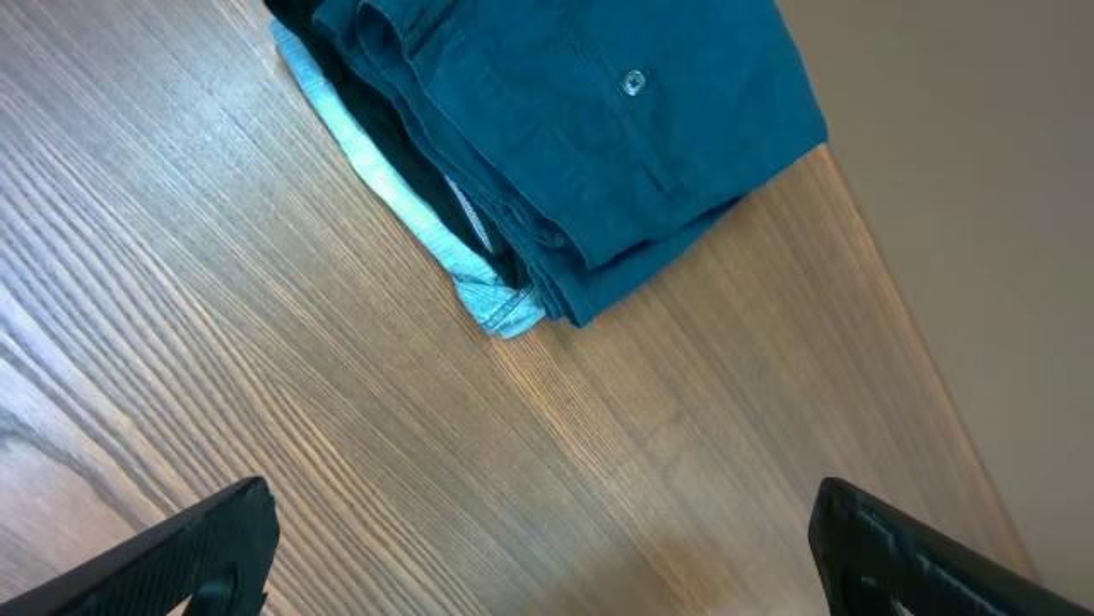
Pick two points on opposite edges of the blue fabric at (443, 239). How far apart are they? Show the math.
True span ~ 21.6 cm
Edge pixels: (299, 86), (528, 329)
Apparent span = sqrt((528 - 299)**2 + (329 - 86)**2) = 334 px
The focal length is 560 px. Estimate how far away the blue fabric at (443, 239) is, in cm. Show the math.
Depth = focal length * true span / apparent span = 560 * 21.6 / 334 = 36.2 cm
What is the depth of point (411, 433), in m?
0.388
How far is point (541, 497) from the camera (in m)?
0.429
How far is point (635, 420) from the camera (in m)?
0.461
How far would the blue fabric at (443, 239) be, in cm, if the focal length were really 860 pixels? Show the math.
Depth = focal length * true span / apparent span = 860 * 21.6 / 334 = 55.6 cm
